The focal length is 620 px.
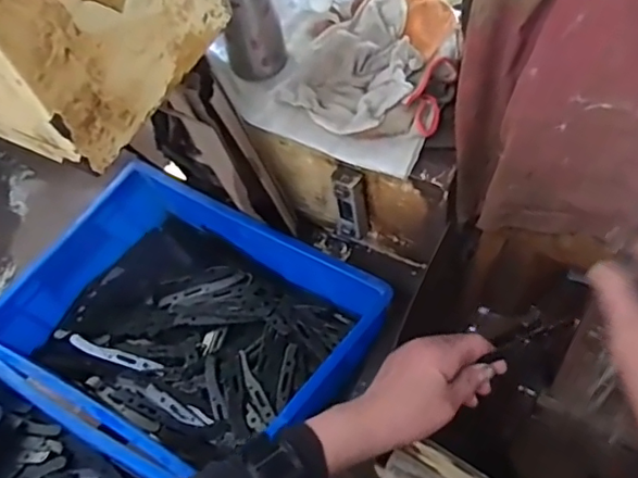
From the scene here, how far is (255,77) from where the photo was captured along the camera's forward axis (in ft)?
2.44

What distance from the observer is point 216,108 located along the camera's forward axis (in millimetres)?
643

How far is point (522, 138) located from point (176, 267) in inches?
20.73

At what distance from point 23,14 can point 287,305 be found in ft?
1.57

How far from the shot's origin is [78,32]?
0.45 meters

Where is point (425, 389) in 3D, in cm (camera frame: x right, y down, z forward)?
(8.2, 11.4, 45.3)

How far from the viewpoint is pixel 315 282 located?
0.75 m

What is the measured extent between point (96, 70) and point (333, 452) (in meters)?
0.32

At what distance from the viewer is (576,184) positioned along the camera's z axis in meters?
0.51

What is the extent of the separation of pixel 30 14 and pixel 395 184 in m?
0.38

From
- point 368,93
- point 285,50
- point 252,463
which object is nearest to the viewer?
point 252,463

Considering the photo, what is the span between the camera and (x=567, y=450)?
2.094 feet

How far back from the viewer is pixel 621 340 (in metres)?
0.37

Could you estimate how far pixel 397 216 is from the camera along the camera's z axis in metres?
0.72

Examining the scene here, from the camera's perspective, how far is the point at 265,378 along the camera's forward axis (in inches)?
30.19

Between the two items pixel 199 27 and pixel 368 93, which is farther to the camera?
pixel 368 93

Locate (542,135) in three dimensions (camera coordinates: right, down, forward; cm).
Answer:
(19.0, -8.7, 50.9)

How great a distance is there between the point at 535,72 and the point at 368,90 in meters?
0.19

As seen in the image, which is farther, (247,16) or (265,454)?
(247,16)

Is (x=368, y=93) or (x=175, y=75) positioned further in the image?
(x=368, y=93)

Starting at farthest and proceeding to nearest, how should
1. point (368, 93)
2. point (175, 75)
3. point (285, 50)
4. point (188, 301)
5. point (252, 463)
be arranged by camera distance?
1. point (188, 301)
2. point (285, 50)
3. point (368, 93)
4. point (175, 75)
5. point (252, 463)

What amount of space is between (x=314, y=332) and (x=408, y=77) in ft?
1.10

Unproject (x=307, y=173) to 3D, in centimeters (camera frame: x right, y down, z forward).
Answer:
(-1.0, -7.7, 75.6)
